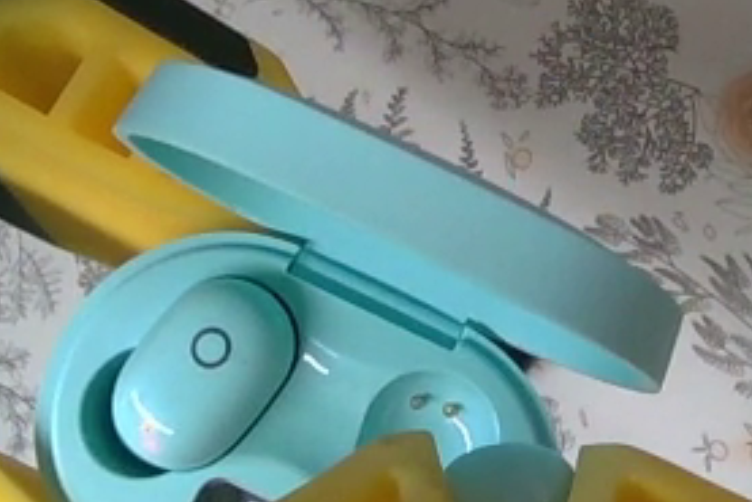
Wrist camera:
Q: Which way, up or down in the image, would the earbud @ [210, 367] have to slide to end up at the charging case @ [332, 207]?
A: up
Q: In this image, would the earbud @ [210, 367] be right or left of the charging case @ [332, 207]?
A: left
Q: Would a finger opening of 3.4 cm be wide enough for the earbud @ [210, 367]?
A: Yes
